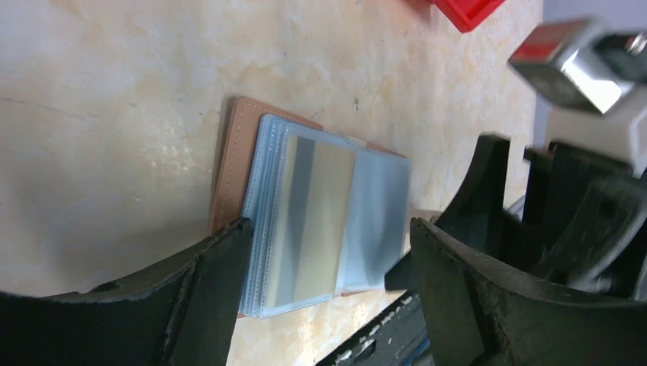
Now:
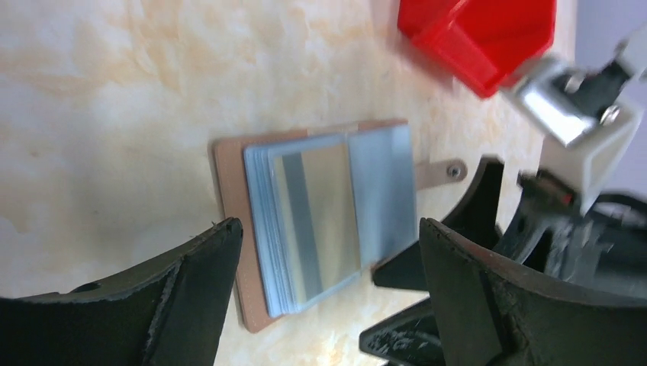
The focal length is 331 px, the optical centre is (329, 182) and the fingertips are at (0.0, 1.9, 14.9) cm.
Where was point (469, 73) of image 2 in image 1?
[453, 2]
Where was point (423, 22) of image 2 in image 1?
out of view
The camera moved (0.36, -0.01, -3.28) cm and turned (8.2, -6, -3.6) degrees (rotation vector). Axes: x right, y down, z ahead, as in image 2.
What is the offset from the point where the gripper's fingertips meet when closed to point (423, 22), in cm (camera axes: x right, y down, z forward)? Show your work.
Same point in image 1: out of view, so can't triangulate
Depth by eye ~ 23.5 cm
Right of the camera ~ 6.8 cm
Down from the camera ~ -11.5 cm
From the fingertips = (right, down, depth) - fingertips = (6.8, -11.5, 23.5) - (0.0, 1.9, 14.9) = (6.8, -13.4, 8.6) cm
Is that point where the fingertips would close? no
